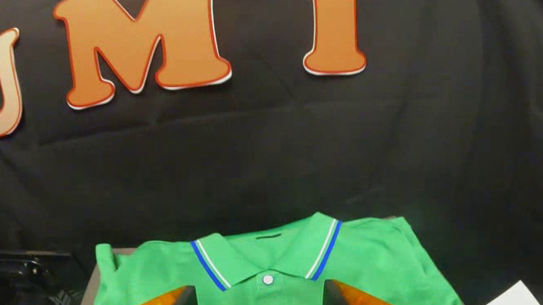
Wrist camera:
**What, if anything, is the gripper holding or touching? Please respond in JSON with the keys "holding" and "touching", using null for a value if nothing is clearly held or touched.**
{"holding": null, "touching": null}

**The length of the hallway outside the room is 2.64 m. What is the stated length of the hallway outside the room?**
It is 2.64 m.

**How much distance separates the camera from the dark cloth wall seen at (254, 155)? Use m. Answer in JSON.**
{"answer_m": 0.644}

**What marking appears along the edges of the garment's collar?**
The collar edges bear blue and white stripes.

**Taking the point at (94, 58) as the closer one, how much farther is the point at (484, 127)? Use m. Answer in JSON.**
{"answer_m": 0.229}

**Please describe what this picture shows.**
The picture shows a green collared shirt laid out in front of a black cloth backdrop decorated with large orange letters, with the orange and dark tips of a gripper visible at the bottom edge.

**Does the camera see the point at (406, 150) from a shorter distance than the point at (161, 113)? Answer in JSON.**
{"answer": false}

